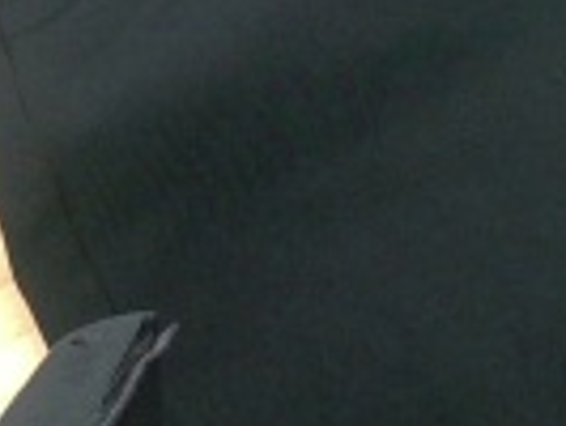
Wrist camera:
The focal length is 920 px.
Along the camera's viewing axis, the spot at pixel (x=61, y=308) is fifteen centimetres out.
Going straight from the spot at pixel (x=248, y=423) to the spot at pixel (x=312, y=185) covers four centimetres.
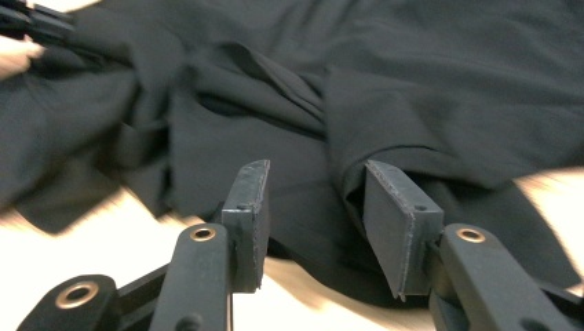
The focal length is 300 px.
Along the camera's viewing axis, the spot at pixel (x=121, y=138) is nineteen centimetres out.
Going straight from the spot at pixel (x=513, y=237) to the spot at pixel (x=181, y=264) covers fourteen centimetres.
